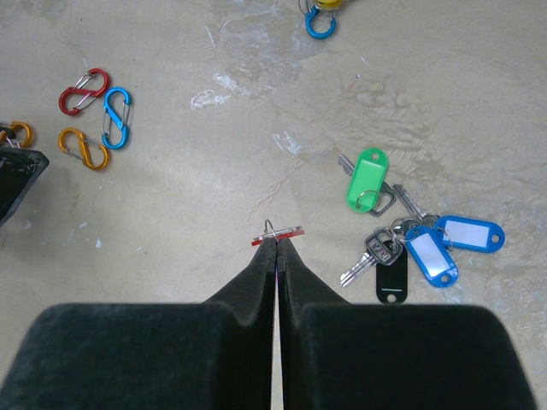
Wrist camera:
Operator: Ignore everything else; how wide is the green tag at <371, 166>? A rough figure will do.
Robot: 22 mm.
Operator: What's the real length of the green tag at <371, 166>, longest dimension?
[A] 94 mm
[B] 349 mm
[C] 181 mm
[D] 49 mm
Robot: D
Operator: Estimate the distance from the camera to the silver key at <379, 254>.
[A] 101 mm
[B] 245 mm
[C] 157 mm
[D] 380 mm
Robot: B
Operator: Compute the norm of the vector from the silver key at <379, 254> to the green tag at <371, 166>.
[A] 90 mm
[B] 64 mm
Robot: B
